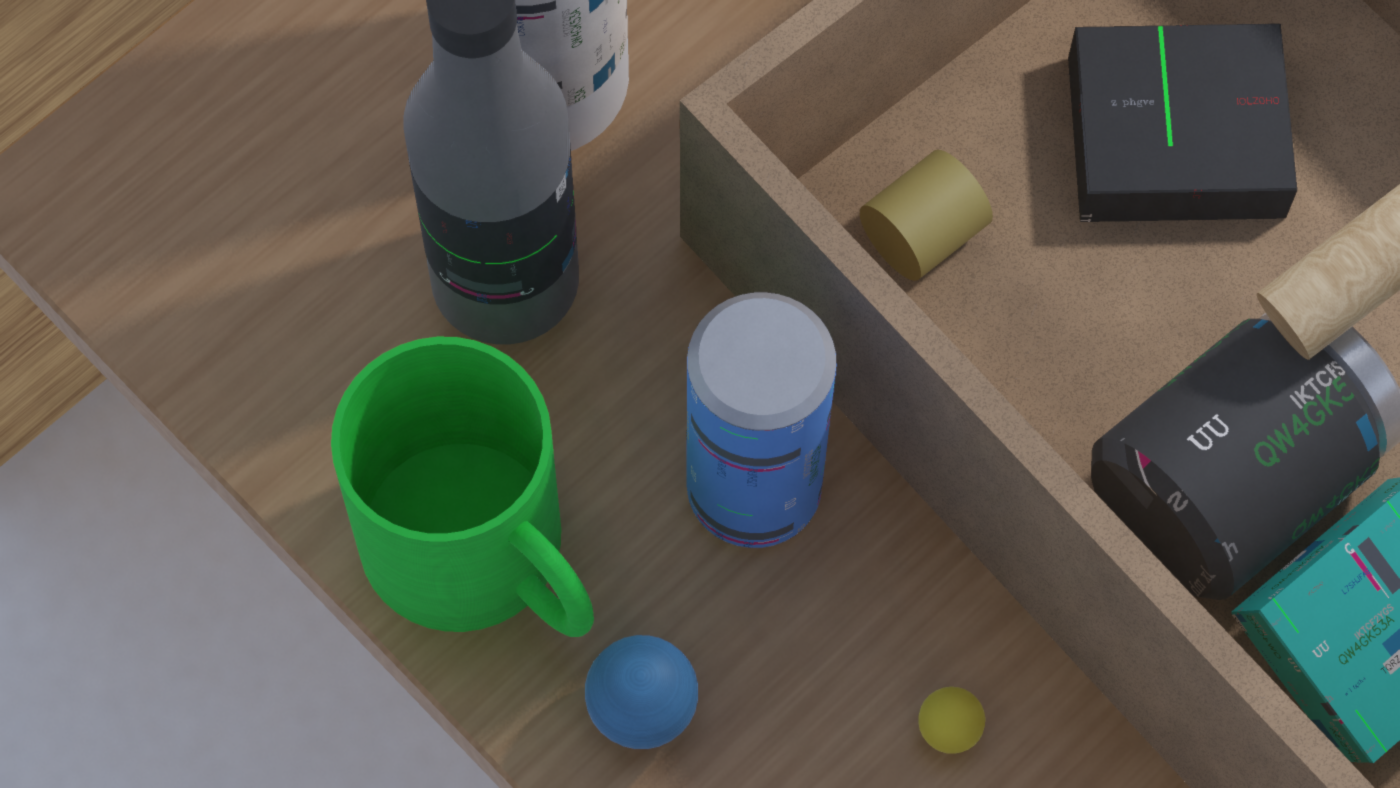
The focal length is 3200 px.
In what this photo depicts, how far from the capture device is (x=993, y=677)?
123.0cm

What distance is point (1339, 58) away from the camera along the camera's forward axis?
52.31 inches

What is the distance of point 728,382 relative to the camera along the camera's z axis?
1131mm

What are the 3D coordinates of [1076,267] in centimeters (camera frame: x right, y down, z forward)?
(15.2, -5.1, 129.2)

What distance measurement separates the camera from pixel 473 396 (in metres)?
1.212

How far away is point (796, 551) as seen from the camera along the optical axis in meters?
1.249

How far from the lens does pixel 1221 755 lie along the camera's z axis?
1161 millimetres

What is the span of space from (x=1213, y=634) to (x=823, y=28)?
0.272m

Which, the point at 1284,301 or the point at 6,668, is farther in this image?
the point at 6,668

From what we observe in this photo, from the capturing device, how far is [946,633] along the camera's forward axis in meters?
1.237

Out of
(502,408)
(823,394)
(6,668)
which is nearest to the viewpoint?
(823,394)

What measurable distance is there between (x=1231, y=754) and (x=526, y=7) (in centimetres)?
37.8

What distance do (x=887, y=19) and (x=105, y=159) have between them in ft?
1.076

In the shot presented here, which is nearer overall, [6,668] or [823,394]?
[823,394]

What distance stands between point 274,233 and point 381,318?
5.8 centimetres

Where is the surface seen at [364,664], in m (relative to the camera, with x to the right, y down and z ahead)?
(-0.217, 0.175, 2.068)

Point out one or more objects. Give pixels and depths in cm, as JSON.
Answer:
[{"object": "box", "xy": [1181, 123], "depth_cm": 128.6}, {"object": "jar", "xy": [1247, 452], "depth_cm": 118.1}]

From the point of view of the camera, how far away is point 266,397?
127.2cm
